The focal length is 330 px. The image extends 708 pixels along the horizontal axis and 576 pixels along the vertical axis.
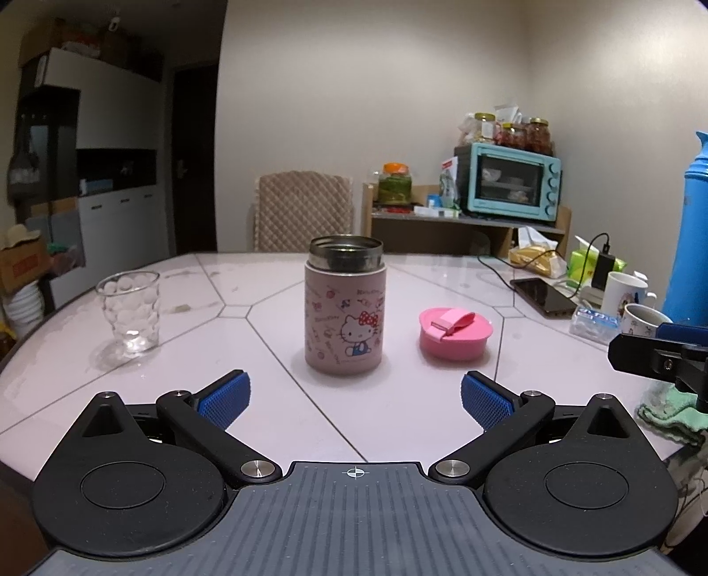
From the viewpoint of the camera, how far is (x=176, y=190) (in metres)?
2.79

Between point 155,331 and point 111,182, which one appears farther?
point 111,182

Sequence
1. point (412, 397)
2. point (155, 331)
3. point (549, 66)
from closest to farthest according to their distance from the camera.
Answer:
1. point (412, 397)
2. point (155, 331)
3. point (549, 66)

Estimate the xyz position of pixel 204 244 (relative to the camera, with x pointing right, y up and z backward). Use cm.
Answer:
(-146.2, 46.7, -295.0)

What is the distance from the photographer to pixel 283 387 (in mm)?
306

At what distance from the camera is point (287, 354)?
14.30 inches

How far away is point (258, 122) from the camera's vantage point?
1.34 meters

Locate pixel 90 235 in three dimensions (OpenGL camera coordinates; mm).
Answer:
(-1856, 404, -1747)

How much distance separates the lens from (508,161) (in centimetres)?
118.0

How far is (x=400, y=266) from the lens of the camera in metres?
0.71

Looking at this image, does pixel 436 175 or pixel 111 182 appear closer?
pixel 436 175

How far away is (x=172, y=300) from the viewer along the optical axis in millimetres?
485

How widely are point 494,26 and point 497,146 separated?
797mm

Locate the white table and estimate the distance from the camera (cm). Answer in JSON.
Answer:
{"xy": [398, 412], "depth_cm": 27.9}

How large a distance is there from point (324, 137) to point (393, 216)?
0.56 meters

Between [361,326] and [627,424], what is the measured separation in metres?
0.26

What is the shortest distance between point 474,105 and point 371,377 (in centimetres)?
150.1

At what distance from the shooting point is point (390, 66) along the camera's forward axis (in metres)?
1.27
